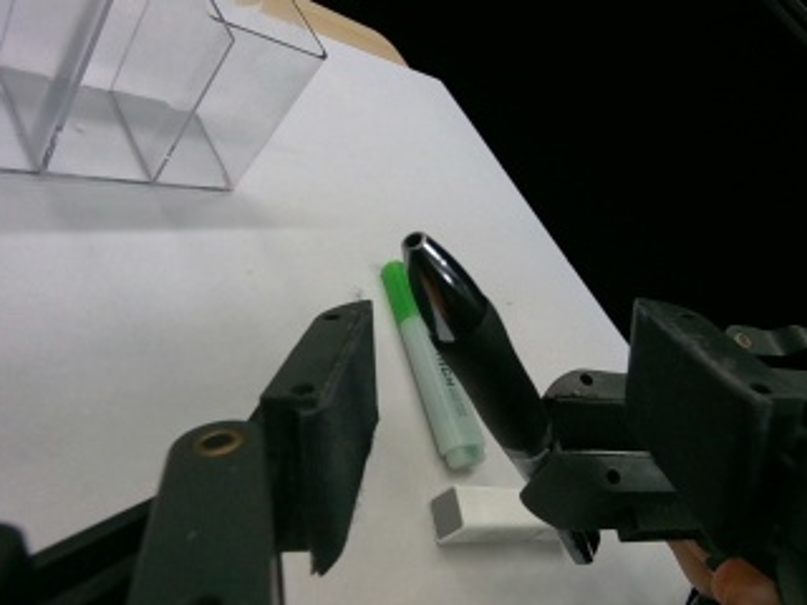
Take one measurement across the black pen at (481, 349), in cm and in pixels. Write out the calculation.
Real size ~ 1.0 cm
Opposite edges: (451, 365), (507, 336)
Apparent size = sqrt((507 - 451)**2 + (365 - 336)**2) = 63 px
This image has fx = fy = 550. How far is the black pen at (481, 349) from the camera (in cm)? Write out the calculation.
Distance from the camera = focal length * real size / apparent size = 550 * 1.0 / 63 = 8.7 cm
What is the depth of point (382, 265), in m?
0.33
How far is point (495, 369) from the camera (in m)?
0.09
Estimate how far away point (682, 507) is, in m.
0.12
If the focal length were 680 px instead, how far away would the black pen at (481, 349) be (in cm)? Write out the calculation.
Distance from the camera = focal length * real size / apparent size = 680 * 1.0 / 63 = 10.8 cm
